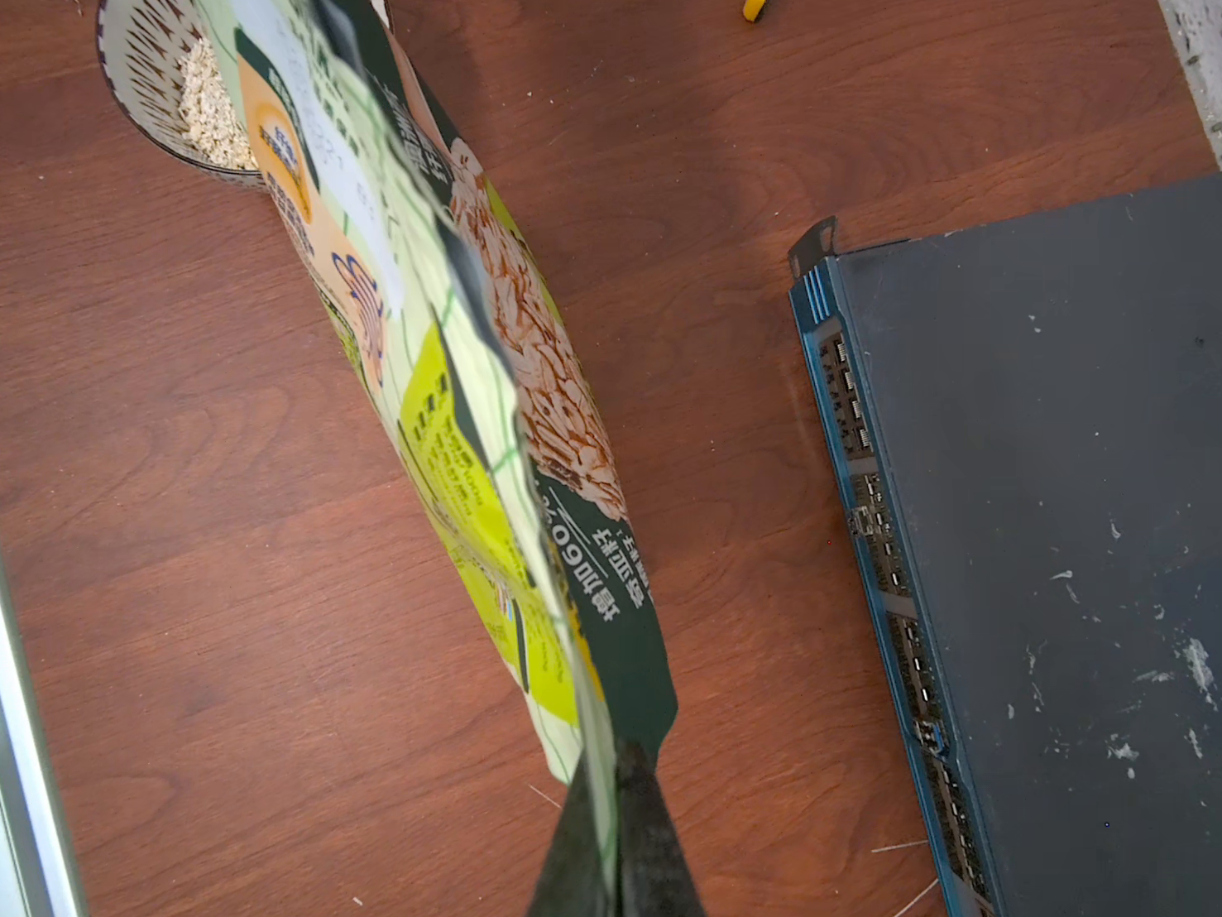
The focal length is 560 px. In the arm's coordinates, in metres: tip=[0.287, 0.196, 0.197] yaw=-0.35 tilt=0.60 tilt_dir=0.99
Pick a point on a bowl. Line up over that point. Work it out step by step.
Bowl: at (146, 20)
Where the gripper would land: (562, 616)
Gap right in the image ~ -0.188 m
Gap up in the image ~ 0.244 m
Image right, in the arm's axes = (cos(yaw), sin(yaw)) = (cos(-0.35), sin(-0.35)) = (0.939, -0.343)
Image up, in the arm's axes = (-sin(yaw), cos(yaw)) = (0.343, 0.939)
Move = gap right * image right + gap up * image up = -0.188 * (0.939, -0.343) + 0.244 * (0.343, 0.939) = (-0.093, 0.294) m
New position = tip + move = (0.287, 0.196) + (-0.093, 0.294) = (0.194, 0.490) m
Distance to move = sqrt((-0.093)**2 + 0.294**2) = 0.308 m
Lined up before moving (within 0.02 m)? 0.308 >= 0.02, so no
